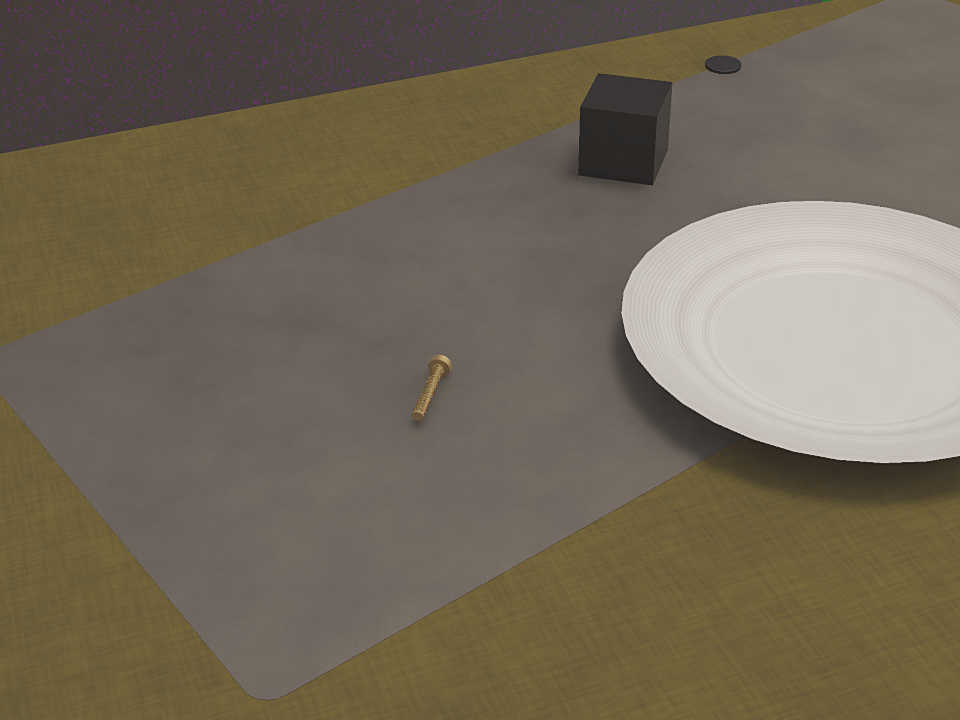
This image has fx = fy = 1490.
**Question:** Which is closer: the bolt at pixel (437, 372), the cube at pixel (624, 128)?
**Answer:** The bolt.

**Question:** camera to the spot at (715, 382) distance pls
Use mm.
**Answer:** 606 millimeters.

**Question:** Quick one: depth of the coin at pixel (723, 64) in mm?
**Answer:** 855 millimeters.

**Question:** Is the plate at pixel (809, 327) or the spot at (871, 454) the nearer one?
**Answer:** The spot at (871, 454).

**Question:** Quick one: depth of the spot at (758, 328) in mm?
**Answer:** 646 millimeters.

